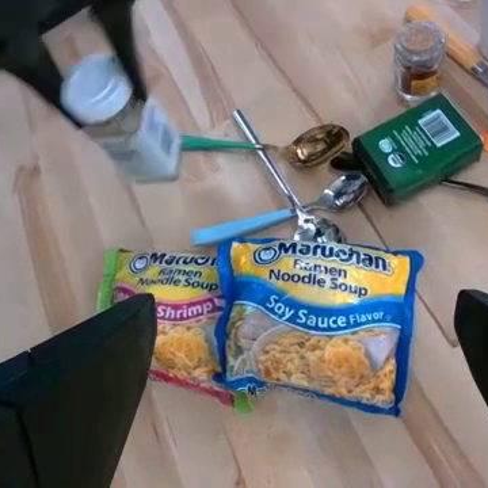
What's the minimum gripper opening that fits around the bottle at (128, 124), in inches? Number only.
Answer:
1.8
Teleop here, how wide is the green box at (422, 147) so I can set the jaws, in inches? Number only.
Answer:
3.3
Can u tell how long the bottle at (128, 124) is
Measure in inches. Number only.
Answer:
4.4
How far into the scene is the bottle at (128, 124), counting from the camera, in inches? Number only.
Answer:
11.9
